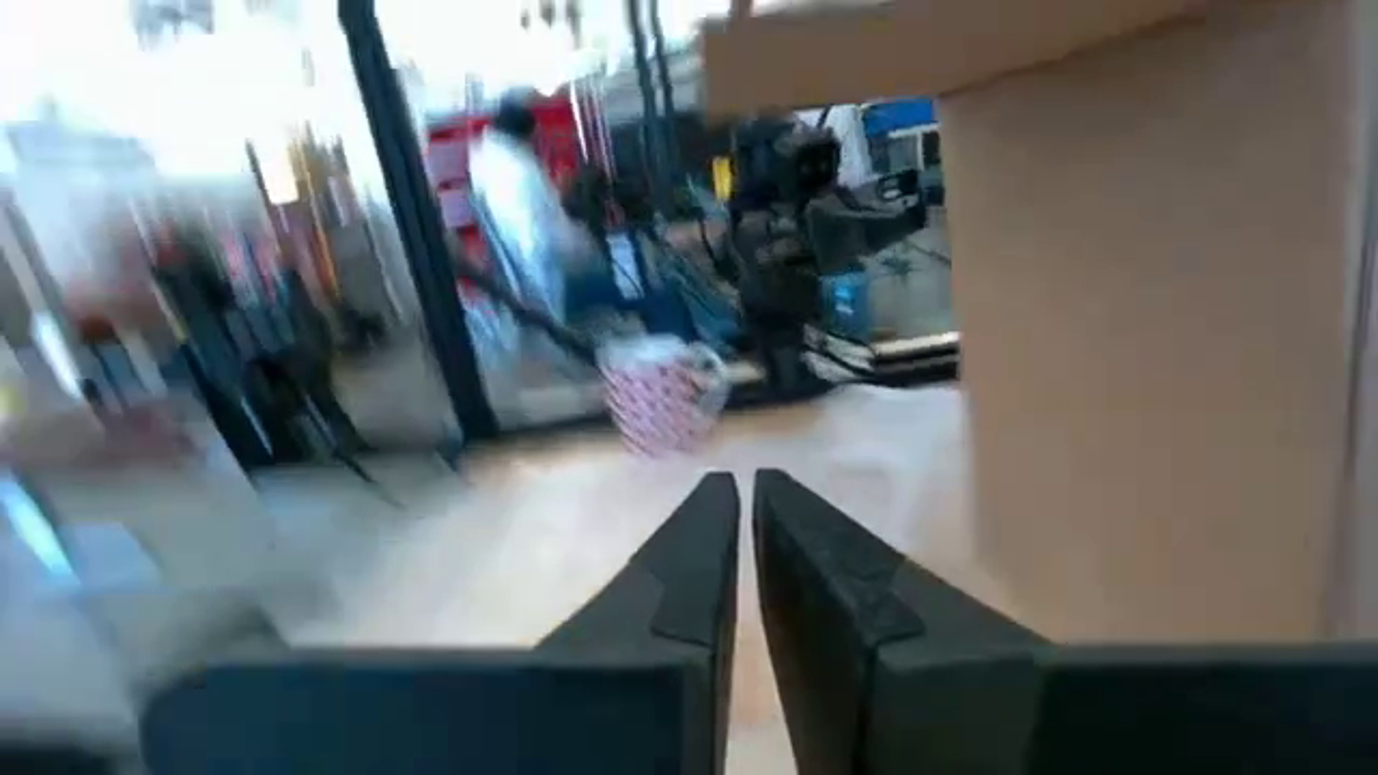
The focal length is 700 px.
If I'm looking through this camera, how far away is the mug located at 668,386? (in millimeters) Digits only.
644
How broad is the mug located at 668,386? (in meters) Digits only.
0.118
